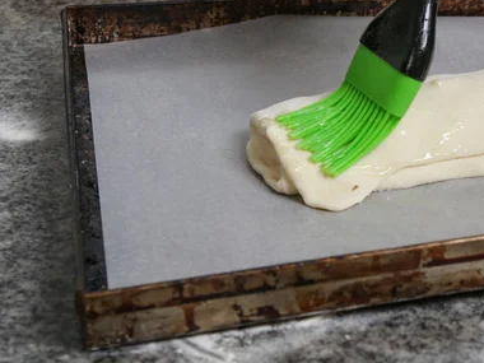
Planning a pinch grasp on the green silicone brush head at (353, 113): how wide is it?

1.4 in.

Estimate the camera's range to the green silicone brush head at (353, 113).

31.2 in.

